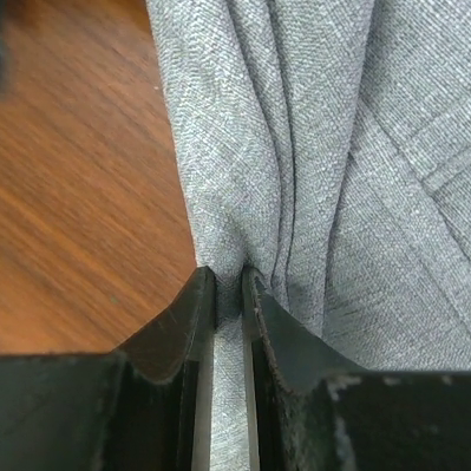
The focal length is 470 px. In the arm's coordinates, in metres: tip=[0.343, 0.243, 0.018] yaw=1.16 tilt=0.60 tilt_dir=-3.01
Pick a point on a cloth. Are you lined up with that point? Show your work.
Cloth: at (385, 99)
Spot straight below the gripper: (229, 278)
Offset right in the image ≈ 0.041 m
Offset up in the image ≈ 0.057 m
Image right, in the arm's axes = (cos(yaw), sin(yaw)) = (cos(1.16), sin(1.16)) = (0.399, 0.917)
Image up, in the arm's axes = (-sin(yaw), cos(yaw)) = (-0.917, 0.399)
Move = offset right · image right + offset up · image up = 0.041 · (0.399, 0.917) + 0.057 · (-0.917, 0.399) = (-0.036, 0.060) m
Goal = tip + move = (0.343, 0.243) + (-0.036, 0.060) = (0.307, 0.303) m
Length of the move = √((-0.036)² + 0.060²) = 0.070 m
Lined up (within 0.02 m)? 0.070 ≥ 0.02, so no
